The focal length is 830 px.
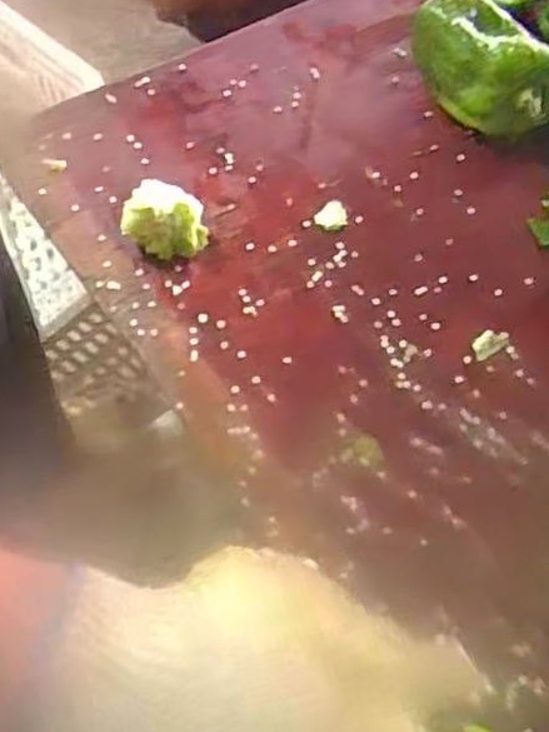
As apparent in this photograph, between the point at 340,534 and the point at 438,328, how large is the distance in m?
0.148

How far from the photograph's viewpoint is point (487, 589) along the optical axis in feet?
1.485

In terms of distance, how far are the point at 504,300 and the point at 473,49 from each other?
7.37 inches

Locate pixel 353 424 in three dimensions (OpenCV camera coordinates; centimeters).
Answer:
(4.6, 3.3, 49.2)

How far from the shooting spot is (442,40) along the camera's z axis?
1.936ft

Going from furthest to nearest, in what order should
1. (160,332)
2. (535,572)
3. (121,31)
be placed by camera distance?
(121,31) > (160,332) > (535,572)

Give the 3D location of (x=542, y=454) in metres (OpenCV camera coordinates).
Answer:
(0.156, 0.051, 0.498)

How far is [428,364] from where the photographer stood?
516mm

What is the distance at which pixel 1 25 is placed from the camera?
794 mm

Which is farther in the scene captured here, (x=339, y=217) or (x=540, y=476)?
(x=339, y=217)

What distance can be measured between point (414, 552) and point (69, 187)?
0.323 m

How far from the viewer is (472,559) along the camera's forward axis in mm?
460

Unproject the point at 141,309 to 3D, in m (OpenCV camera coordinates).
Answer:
(-0.083, -0.036, 0.513)

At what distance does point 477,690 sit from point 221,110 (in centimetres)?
44.9

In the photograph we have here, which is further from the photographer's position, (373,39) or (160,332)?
(373,39)

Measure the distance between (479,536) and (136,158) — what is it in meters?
0.333

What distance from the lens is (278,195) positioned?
56.8 cm

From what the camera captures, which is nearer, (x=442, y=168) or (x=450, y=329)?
(x=450, y=329)

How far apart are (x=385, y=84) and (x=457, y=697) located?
0.487 metres

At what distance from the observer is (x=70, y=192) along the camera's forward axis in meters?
0.550

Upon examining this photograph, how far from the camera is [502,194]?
1.918ft

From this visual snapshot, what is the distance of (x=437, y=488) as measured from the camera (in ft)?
1.577

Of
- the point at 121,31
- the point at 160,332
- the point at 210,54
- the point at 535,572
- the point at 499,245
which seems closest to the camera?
the point at 535,572
